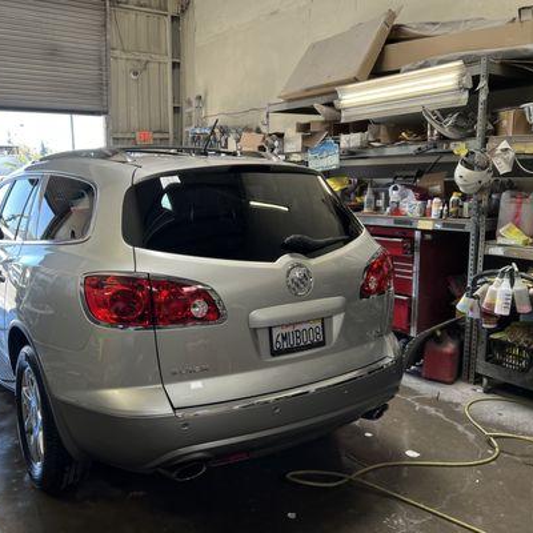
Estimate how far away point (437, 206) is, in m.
3.971
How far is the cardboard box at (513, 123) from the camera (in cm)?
350.0
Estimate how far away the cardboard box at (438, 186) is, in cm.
416.8
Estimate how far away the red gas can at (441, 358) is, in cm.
395.5
